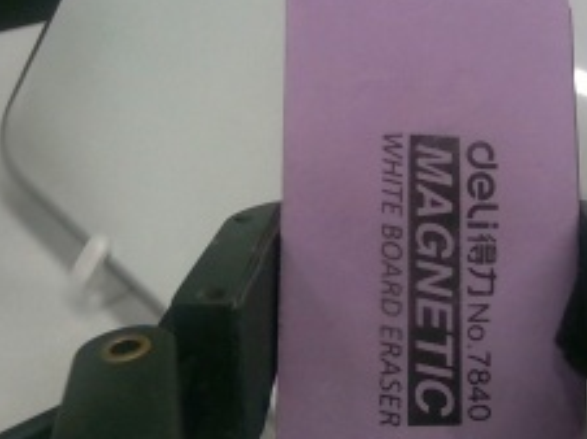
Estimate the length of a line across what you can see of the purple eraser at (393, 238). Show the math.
Real size ≈ 4.4 cm
Edges: (284, 238), (575, 238)
Size in pixels = 575 − 284 = 291 px
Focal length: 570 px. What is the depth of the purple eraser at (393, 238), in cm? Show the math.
Depth = focal length × real size / size in pixels = 570 × 4.4 / 291 = 8.6 cm
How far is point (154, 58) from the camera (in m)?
0.26
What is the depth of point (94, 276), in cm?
25.0
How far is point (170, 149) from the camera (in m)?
0.25
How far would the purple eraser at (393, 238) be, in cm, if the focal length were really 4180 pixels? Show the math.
Depth = focal length × real size / size in pixels = 4180 × 4.4 / 291 = 63.2 cm
